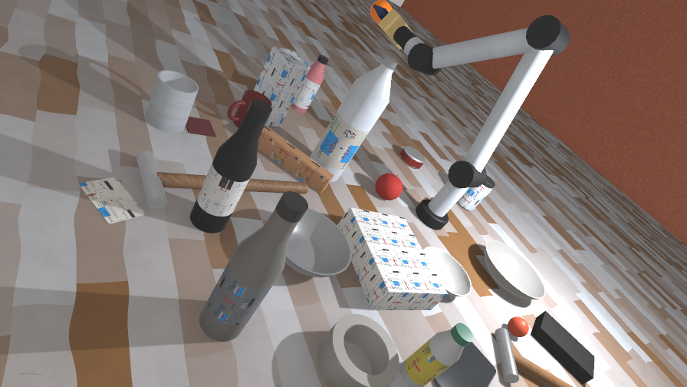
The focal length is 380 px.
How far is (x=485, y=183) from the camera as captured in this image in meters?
1.181

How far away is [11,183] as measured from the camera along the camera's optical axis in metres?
0.509

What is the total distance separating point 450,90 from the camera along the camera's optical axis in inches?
105.41

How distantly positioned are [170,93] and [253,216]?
273 millimetres

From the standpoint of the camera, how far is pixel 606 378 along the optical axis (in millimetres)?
921

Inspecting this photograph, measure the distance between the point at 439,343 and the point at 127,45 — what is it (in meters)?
0.941

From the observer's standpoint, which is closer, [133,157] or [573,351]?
[133,157]

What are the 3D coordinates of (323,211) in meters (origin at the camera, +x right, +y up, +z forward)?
(-0.042, -0.039, 0.828)

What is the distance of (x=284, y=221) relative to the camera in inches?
15.75

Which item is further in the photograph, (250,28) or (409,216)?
(250,28)

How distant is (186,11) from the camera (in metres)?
1.262

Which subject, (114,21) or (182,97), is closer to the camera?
(182,97)

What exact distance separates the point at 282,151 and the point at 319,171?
94 millimetres

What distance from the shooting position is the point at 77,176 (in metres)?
0.570

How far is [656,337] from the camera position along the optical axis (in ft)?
4.183

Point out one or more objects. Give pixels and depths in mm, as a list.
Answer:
- bowl (513, 271): 1064 mm
- box (390, 262): 717 mm
- bottle (310, 85): 1087 mm
- jar (476, 195): 1202 mm

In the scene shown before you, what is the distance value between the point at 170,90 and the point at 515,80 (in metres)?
0.725

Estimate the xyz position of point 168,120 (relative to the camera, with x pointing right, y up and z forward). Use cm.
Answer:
(-33.7, 14.1, 73.6)
